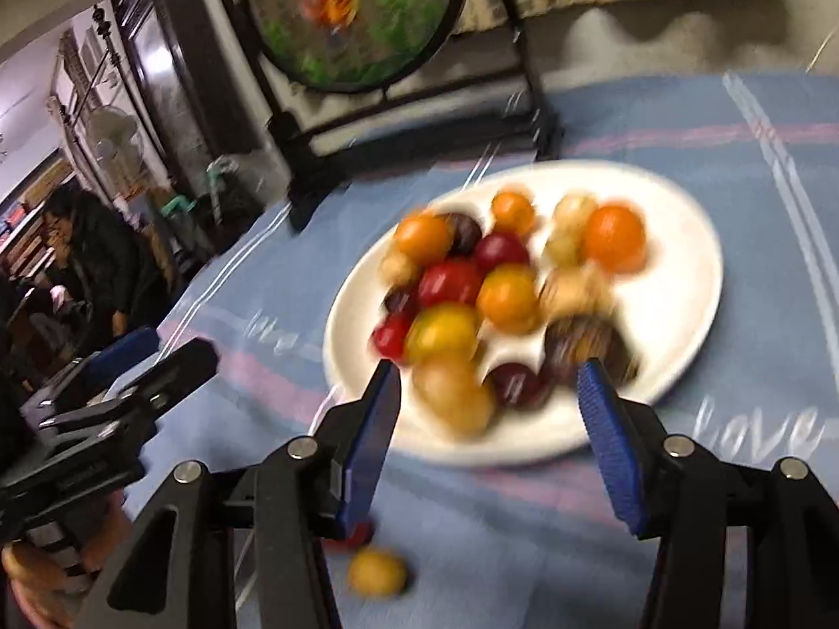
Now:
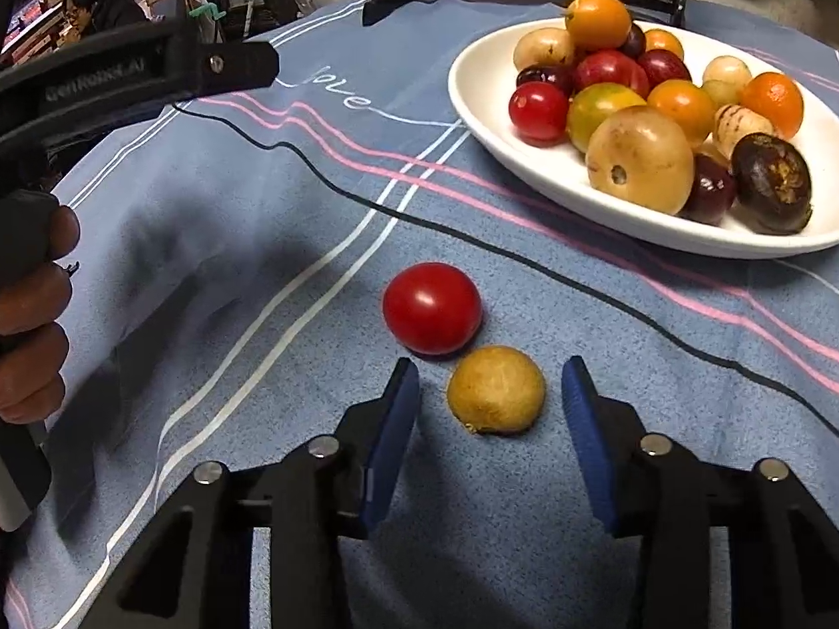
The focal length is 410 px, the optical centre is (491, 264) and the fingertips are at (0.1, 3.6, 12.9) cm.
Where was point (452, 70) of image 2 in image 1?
[328, 320]
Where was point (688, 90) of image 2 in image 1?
[510, 277]
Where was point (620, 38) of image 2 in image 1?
[442, 249]
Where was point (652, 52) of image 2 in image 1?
[487, 238]
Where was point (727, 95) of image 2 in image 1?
[566, 248]
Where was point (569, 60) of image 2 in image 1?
[415, 277]
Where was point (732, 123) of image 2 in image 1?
[547, 304]
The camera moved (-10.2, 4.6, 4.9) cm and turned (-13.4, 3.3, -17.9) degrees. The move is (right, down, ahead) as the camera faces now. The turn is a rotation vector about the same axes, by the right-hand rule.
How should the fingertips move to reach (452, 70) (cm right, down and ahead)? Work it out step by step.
Same point in image 1: (328, 320)
Lens distortion: too large to triangulate
Depth ≈ 20.6 cm
Right of the camera ≈ -2.2 cm
Down from the camera ≈ -10.6 cm
Offset = (right, down, depth) − fingertips = (-2.2, -10.6, 20.6) − (0.1, 3.6, 12.9) = (-2.3, -14.2, 7.7) cm
Is that point where the fingertips would close? no
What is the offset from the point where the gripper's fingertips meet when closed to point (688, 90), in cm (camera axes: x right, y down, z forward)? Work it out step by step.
Same point in image 1: (510, 277)
Lens distortion: too large to triangulate
Depth ≈ 17.7 cm
Right of the camera ≈ 10.0 cm
Down from the camera ≈ -8.8 cm
Offset = (right, down, depth) − fingertips = (10.0, -8.8, 17.7) − (0.1, 3.6, 12.9) = (9.9, -12.4, 4.8) cm
Is that point where the fingertips would close? no
